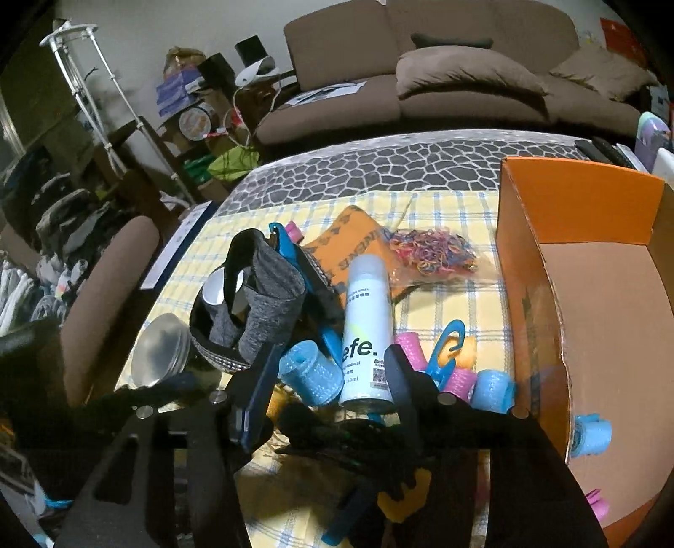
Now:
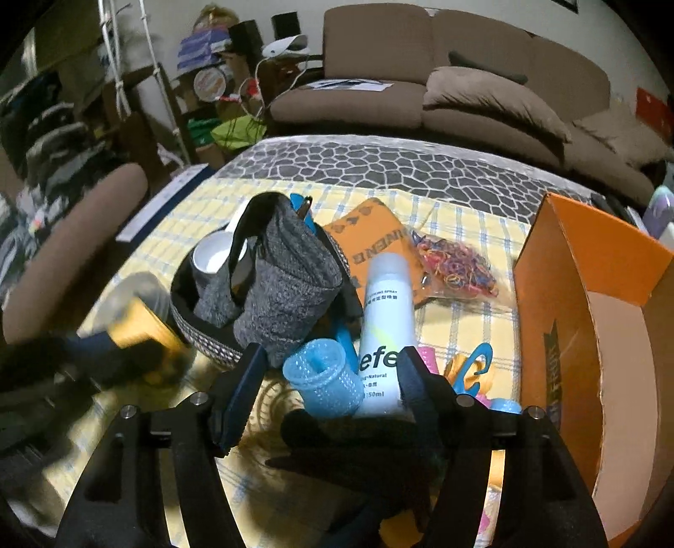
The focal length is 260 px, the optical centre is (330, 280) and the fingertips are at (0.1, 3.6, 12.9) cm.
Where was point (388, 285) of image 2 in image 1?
[361, 284]
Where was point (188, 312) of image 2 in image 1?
[204, 339]
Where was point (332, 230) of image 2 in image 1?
[320, 243]
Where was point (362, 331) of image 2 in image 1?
[344, 328]
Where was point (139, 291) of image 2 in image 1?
[165, 330]
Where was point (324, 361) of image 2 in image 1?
[305, 358]
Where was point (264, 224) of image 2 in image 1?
[252, 256]
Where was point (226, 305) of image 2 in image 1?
[229, 327]
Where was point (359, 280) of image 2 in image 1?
[345, 284]
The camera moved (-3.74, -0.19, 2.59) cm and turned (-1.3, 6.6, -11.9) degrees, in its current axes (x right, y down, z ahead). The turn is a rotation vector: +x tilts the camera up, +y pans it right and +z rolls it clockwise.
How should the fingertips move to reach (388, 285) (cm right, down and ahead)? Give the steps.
Same point in image 1: (361, 284)
Lens distortion: small
Without the rotation = (361, 284) rotated by (1.3, -6.6, 11.9) degrees = (330, 281)
Shift in x = 330 − 388 = -58 px
Pixels from centre = 330 − 330 = 0 px
Depth = (focal length × move right − pixels from centre × move ahead) ÷ shift = (260 × (-3.74) − 0 × 2.59) ÷ (-58) = (-972.4 − 0) ÷ (-58) = -972.4 ÷ (-58) = 16.8 cm
Right of the camera = (x − centre x) × depth ÷ focal length = (388 − 330) × 16.8 ÷ 260 = 3.7 cm
Down from the camera = (y − centre y) × depth ÷ focal length = (285 − 280) × 16.8 ÷ 260 = 0.3 cm
From the fingertips = (right, down, depth) − fingertips = (3.7, 0.3, 16.8) − (0.1, 3.6, 12.9) = (3.6, -3.3, 3.9) cm
Between the fingers? no
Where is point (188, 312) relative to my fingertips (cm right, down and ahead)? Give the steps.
Same point in image 1: (204, 339)
Lens distortion: too large to triangulate
Depth by eye ≈ 14.8 cm
Right of the camera ≈ -9.2 cm
Down from the camera ≈ 2.0 cm
From the fingertips = (right, down, depth) − fingertips = (-9.2, 2.0, 14.8) − (0.1, 3.6, 12.9) = (-9.3, -1.6, 1.9) cm
Between the fingers? no
